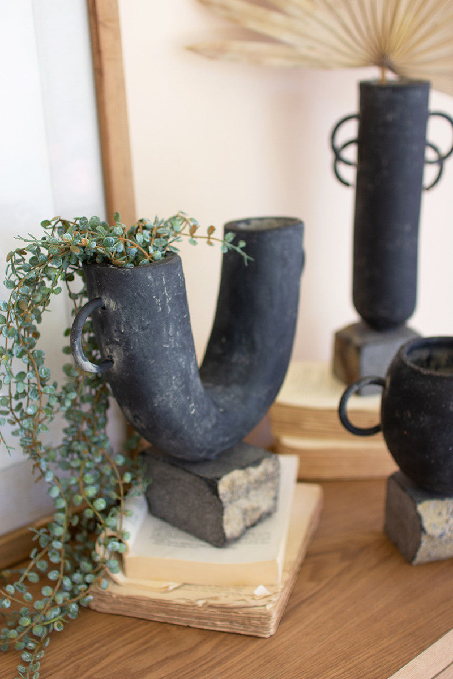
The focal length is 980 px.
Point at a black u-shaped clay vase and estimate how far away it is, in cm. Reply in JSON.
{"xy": [169, 342], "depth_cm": 81.5}
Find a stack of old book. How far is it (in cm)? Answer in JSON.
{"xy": [210, 570], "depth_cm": 88.2}
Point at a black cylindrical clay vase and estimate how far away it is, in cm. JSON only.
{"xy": [389, 200], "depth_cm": 101.2}
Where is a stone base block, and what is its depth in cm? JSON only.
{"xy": [213, 491], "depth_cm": 88.5}
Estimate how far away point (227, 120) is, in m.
1.056
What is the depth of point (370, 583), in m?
0.911
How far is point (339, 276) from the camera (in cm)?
125.9
